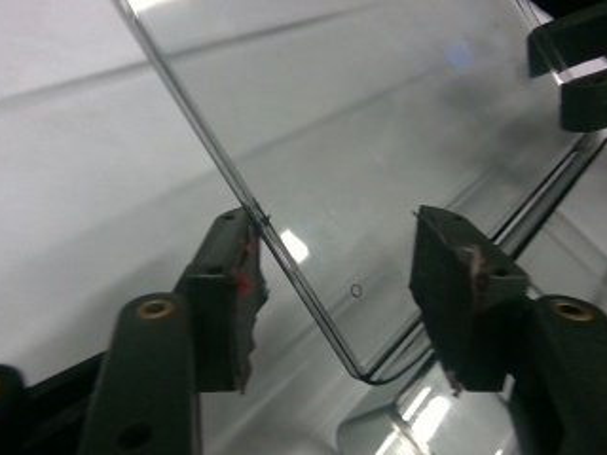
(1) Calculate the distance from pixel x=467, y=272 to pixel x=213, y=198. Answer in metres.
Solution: 0.107m
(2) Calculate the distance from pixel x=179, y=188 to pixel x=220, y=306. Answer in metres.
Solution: 0.090m
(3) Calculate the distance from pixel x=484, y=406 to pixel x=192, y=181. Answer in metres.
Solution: 0.135m
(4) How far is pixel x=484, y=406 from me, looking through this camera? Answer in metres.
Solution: 0.145m
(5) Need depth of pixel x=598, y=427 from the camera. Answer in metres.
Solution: 0.047m
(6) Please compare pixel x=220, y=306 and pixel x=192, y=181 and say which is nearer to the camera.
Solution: pixel x=220, y=306
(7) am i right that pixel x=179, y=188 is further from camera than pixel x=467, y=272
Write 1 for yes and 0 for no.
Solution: 1
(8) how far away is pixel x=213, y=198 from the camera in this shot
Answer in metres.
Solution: 0.157m
